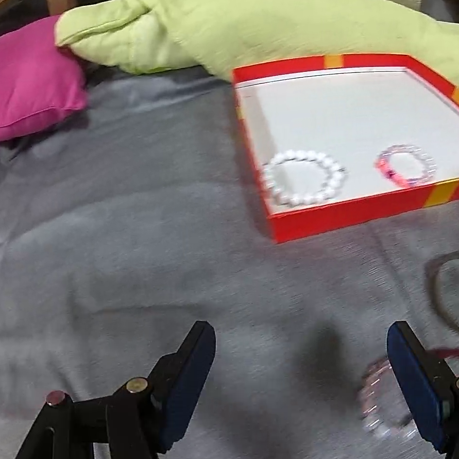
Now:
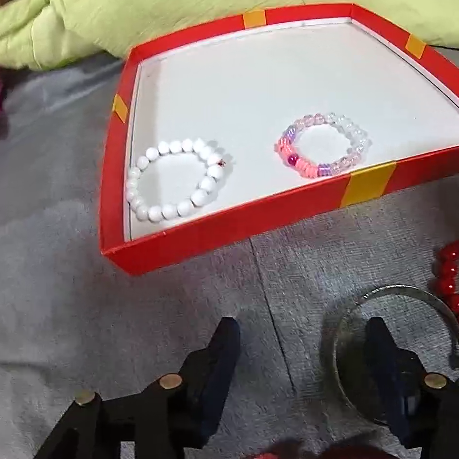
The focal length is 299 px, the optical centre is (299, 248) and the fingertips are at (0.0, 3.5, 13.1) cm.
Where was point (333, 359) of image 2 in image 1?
[434, 292]
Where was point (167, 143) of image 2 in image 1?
[294, 151]
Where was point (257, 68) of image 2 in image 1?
[345, 103]
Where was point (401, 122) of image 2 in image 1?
[456, 154]
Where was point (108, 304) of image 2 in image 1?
[265, 258]
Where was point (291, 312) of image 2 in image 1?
[404, 265]
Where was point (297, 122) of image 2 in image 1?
[388, 149]
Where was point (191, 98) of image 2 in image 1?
[298, 120]
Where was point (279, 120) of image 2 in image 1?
[371, 146]
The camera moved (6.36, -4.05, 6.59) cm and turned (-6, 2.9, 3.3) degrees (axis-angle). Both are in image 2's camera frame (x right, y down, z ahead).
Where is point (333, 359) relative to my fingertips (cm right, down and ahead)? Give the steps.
In image 1: (434, 292)
Lens distortion: large, but it mostly cancels out here
With the camera's turn undone = (434, 292) rotated by (6, -2.9, -3.3) degrees = (416, 253)
Disparity in y = 253 - 359 = -106 px
Pixels from centre = 253 - 248 = 5 px
Depth = (focal length * move down - pixels from centre * move ahead) / disparity = (299 * (-4.05) - 5 * 6.59) / (-106) = (-1210.95 - 32.95) / (-106) = -1243.9 / (-106) = 11.7 cm
Right of the camera ~ 1.4 cm
Down from the camera ~ 4.6 cm
From the fingertips = (right, down, depth) - fingertips = (1.4, 4.6, 11.7) - (0.0, 3.5, 13.1) = (1.4, 1.1, -1.4) cm
If I closed now, would that point be between the fingertips? yes
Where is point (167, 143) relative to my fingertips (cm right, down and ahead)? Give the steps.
In image 1: (294, 151)
Lens distortion: too large to triangulate
Estimated depth ~ 17.4 cm
Right of the camera ~ -8.6 cm
Down from the camera ~ -6.9 cm
From the fingertips = (right, down, depth) - fingertips = (-8.6, -6.9, 17.4) - (0.0, 3.5, 13.1) = (-8.6, -10.4, 4.3) cm
If I closed now, would that point be between the fingertips? no
